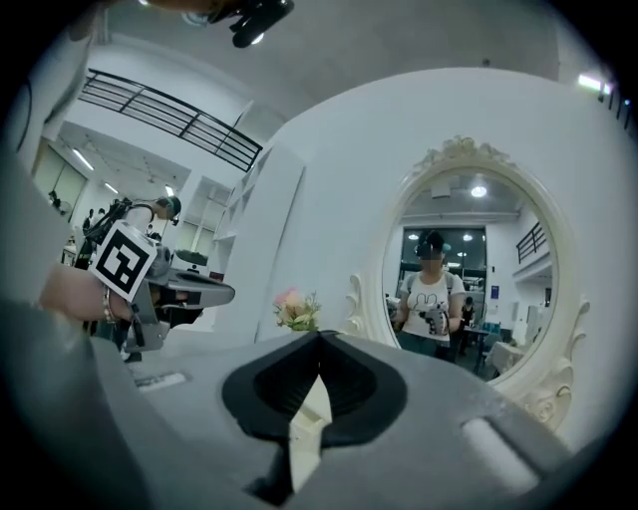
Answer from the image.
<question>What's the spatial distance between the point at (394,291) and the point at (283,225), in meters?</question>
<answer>Approx. 0.746 meters.</answer>
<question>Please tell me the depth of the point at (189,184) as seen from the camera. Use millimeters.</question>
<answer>Approx. 2101 millimeters.</answer>
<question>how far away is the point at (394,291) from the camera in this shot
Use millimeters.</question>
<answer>Approx. 381 millimeters.</answer>
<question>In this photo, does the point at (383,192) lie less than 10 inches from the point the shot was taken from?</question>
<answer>No.</answer>
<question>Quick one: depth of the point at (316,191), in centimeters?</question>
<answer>Approx. 81.0 centimeters.</answer>
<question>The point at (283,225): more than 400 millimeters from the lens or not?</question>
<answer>Yes.</answer>
